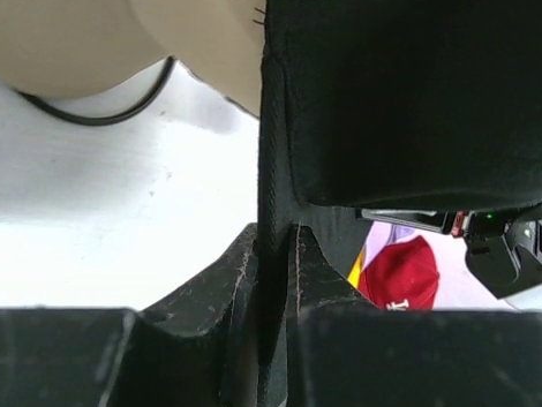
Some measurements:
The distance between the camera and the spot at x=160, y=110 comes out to 30.7cm.
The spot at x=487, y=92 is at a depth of 10.4cm.
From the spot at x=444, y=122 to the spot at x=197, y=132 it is 25.5cm.
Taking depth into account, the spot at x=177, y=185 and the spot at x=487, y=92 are 26.1cm apart.
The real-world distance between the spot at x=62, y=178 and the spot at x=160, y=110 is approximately 8.4cm.
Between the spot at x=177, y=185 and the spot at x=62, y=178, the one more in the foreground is the spot at x=62, y=178.
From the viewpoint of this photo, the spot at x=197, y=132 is 34.7cm away.
